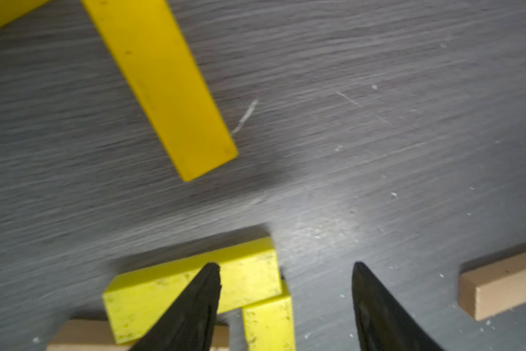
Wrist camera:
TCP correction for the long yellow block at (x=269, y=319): left 0.6 cm, down 5.0 cm
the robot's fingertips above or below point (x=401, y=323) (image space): above
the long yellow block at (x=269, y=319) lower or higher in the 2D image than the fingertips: lower
